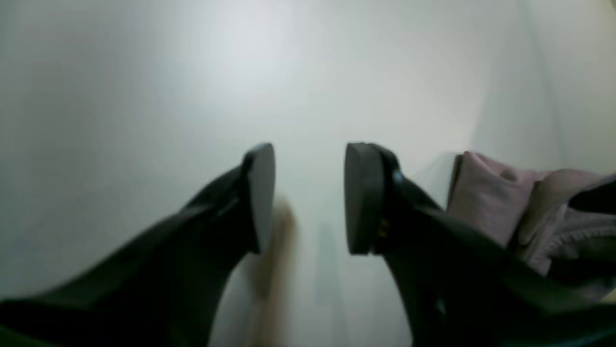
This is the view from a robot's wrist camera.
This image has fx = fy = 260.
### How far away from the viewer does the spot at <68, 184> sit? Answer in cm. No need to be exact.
Around 13 cm.

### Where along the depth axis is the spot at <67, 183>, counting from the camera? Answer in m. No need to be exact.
Approximately 0.13 m.

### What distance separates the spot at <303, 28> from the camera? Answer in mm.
Estimated at 168 mm.

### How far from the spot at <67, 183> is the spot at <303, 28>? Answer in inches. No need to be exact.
Best guess: 6 in.

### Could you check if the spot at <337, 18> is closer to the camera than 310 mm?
yep

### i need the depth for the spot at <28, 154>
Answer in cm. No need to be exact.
12 cm.

